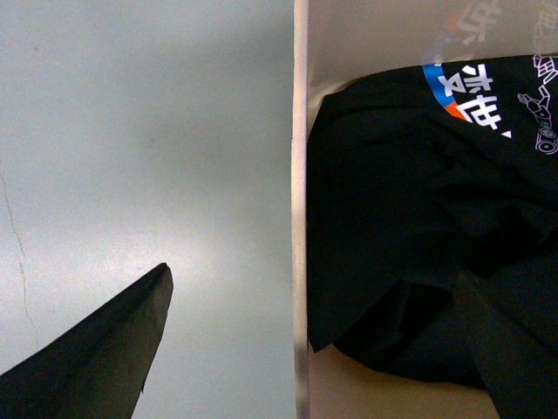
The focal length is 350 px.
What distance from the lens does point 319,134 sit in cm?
27.8

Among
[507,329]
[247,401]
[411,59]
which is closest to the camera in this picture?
[507,329]

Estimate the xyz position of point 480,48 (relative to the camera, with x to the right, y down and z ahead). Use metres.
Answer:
(0.146, -0.120, 0.248)

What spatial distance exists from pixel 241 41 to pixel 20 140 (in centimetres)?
21.2

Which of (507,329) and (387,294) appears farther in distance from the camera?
(387,294)

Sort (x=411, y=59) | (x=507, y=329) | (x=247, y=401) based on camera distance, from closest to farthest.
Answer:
1. (x=507, y=329)
2. (x=411, y=59)
3. (x=247, y=401)

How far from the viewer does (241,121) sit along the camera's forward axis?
308mm

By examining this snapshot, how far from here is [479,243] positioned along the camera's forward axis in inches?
10.23

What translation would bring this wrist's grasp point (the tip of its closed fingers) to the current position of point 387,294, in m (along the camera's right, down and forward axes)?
(0.072, 0.042, 0.162)

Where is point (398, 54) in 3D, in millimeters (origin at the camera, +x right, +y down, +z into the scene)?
(87, -116, 250)

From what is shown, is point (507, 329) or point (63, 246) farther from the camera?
point (63, 246)

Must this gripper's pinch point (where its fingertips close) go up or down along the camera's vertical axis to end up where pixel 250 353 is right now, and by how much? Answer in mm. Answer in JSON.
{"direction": "down", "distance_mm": 110}

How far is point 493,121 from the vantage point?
0.260 m

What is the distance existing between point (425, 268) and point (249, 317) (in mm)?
159

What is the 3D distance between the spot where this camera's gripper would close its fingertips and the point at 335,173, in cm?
17.8

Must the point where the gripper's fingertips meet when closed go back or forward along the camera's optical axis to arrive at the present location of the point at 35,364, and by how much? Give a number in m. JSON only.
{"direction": "back", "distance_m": 0.038}

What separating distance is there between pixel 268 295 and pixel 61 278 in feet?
0.615

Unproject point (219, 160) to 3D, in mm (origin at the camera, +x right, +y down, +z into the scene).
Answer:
(-53, -48, 309)

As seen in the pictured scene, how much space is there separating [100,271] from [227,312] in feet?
0.394

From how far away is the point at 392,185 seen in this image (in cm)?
26.6

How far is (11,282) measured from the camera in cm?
31.0

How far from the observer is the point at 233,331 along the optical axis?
321 mm

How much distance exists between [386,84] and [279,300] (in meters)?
0.205

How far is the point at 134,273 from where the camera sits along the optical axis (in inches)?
12.35

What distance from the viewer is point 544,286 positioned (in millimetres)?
244

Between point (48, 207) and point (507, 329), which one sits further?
point (48, 207)

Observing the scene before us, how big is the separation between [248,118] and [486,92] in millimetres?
190
